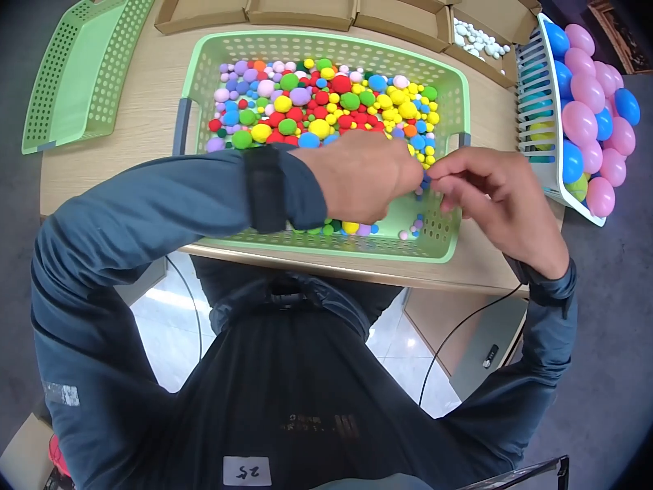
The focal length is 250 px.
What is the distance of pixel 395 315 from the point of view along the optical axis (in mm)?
1253

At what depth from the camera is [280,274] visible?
46.6 cm

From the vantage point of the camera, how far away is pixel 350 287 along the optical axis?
0.539 m

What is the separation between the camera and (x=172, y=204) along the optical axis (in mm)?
138

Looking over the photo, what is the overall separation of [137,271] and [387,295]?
0.531 meters

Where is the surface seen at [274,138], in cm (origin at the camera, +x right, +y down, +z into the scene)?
(-6.1, -12.9, 27.9)

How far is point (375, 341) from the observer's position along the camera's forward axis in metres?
1.267

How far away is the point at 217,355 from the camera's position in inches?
11.88

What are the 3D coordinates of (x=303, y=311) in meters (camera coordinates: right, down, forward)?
(-0.040, 0.116, 0.426)

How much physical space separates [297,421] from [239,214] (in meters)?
0.198

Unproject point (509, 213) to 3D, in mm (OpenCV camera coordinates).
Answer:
(149, -26, 163)

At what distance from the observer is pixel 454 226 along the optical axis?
278mm

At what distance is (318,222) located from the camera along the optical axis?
185mm

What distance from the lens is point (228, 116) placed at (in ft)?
0.906

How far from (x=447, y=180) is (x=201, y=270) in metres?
0.546
